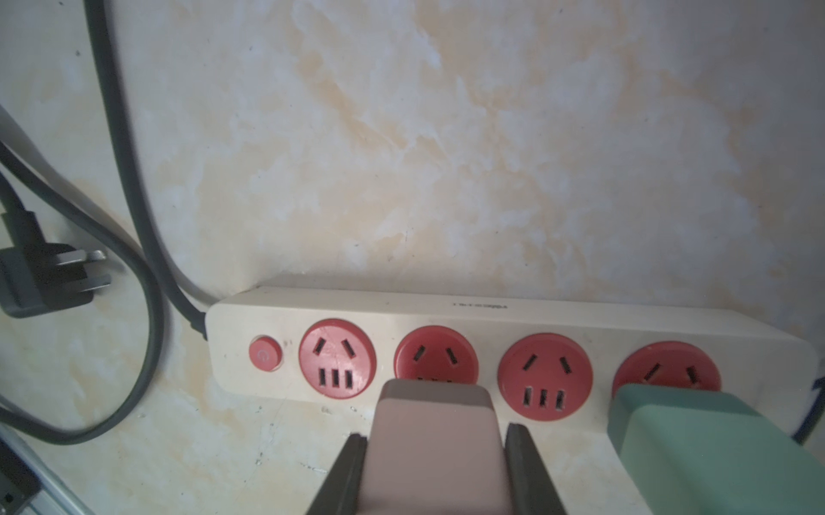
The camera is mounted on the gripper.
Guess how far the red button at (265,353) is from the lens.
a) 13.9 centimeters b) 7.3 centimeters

a) 13.9 centimeters

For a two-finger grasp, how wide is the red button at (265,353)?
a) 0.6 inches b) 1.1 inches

a) 0.6 inches

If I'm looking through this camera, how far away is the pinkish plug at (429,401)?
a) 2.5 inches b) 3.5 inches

b) 3.5 inches

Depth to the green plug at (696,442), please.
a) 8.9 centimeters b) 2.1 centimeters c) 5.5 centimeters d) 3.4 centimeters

a) 8.9 centimeters

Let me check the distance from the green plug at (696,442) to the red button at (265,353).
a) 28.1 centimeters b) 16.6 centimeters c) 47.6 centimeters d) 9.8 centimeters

b) 16.6 centimeters

